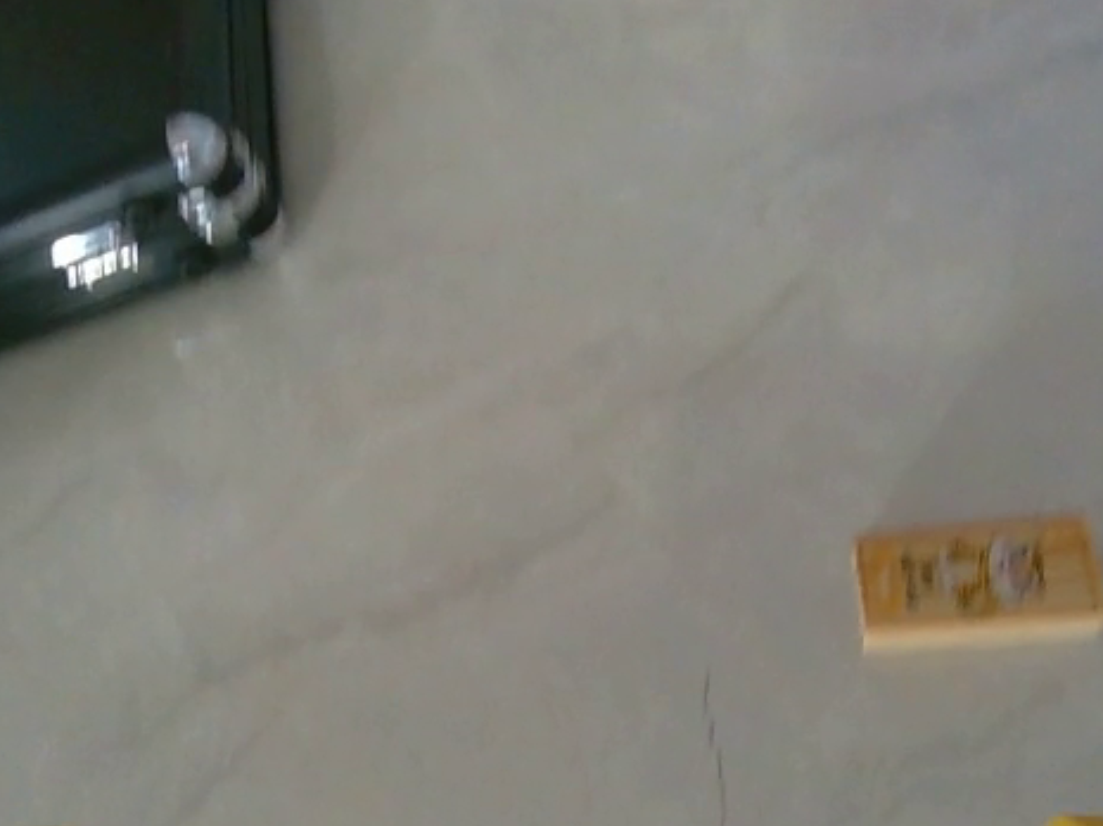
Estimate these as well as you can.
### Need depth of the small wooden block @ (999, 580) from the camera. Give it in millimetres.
~246 millimetres.

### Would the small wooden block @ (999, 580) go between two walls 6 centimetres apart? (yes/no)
Yes.

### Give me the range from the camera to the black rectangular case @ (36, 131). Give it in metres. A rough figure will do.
~0.35 metres.

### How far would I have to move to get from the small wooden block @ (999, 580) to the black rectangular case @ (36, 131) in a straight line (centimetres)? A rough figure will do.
~37 centimetres.

